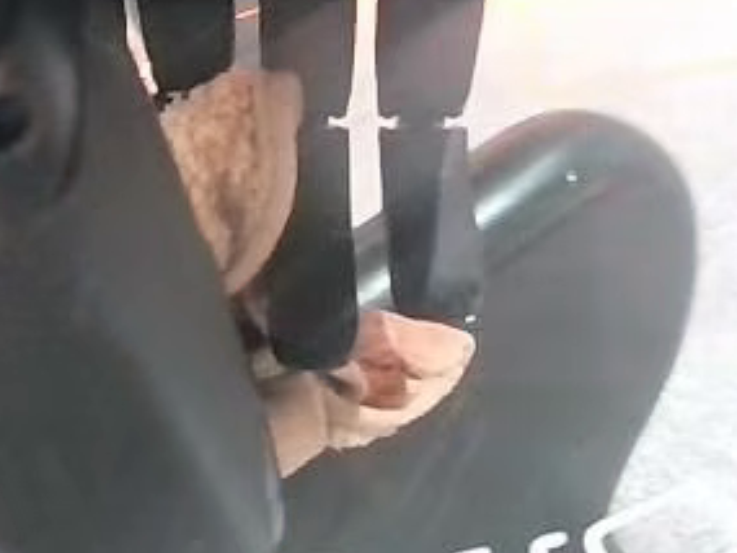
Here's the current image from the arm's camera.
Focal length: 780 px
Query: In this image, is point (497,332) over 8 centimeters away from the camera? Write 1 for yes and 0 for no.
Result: 1
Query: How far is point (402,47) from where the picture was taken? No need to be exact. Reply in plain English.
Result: Looks like 10 centimeters.
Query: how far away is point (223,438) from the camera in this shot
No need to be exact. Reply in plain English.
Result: The depth is 9 centimeters.
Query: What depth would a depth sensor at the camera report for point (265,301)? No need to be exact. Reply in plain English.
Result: It's 11 centimeters away.
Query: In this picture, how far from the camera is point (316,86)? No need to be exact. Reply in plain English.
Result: That's 10 centimeters.
